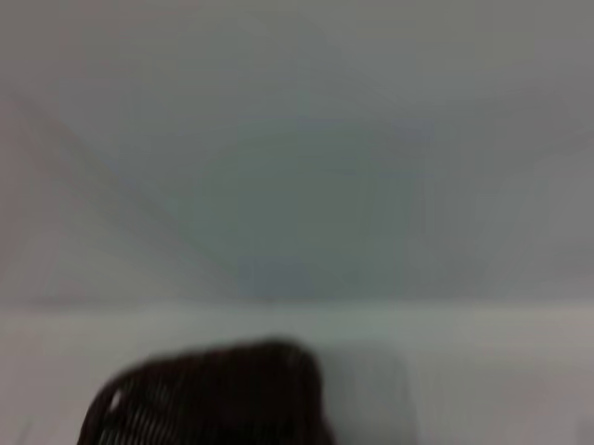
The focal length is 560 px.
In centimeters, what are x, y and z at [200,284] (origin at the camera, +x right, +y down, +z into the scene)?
(-11.9, 7.0, 65.0)

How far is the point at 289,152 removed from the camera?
0.486 metres

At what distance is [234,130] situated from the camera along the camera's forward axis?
47.4cm

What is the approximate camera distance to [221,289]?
0.655m

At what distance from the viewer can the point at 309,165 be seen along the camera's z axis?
494 millimetres

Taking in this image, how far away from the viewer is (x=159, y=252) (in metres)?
0.615

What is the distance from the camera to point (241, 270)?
62.1cm

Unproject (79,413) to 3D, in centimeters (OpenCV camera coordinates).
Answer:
(-24.0, 20.5, 61.0)

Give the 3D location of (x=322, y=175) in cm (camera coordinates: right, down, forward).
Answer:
(1.7, -4.3, 50.1)

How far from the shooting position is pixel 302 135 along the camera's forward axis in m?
0.470

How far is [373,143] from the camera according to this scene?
468mm

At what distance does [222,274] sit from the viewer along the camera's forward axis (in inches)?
24.89
